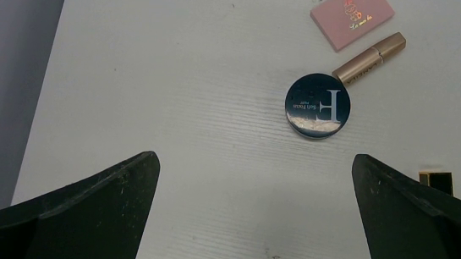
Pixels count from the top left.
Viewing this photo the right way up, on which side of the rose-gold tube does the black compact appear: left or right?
left
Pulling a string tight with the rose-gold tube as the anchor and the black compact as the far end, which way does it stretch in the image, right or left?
left
